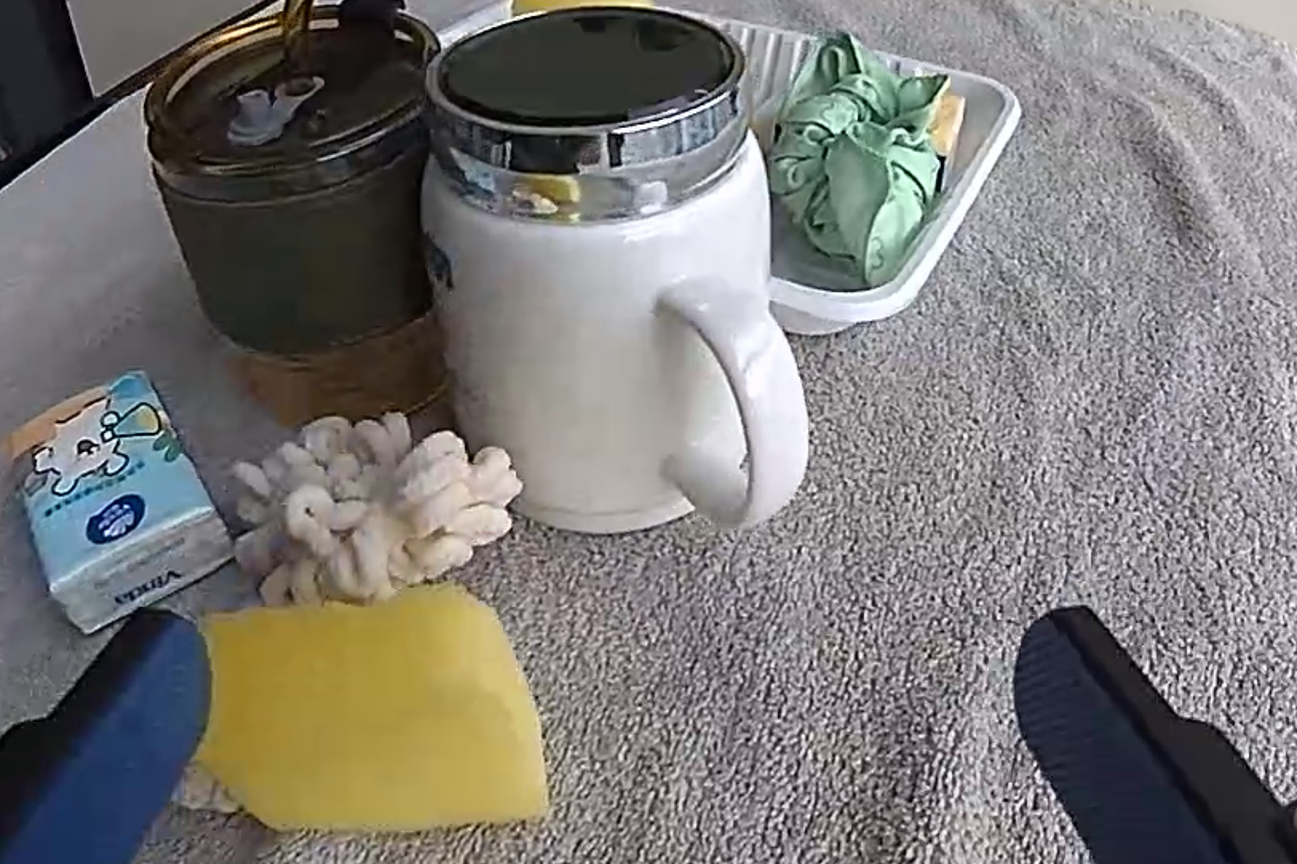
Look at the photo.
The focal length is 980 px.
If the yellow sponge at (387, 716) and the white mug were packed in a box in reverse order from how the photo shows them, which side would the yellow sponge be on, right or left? right
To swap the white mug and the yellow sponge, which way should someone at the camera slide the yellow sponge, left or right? right
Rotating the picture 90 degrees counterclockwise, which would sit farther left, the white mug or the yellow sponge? the white mug
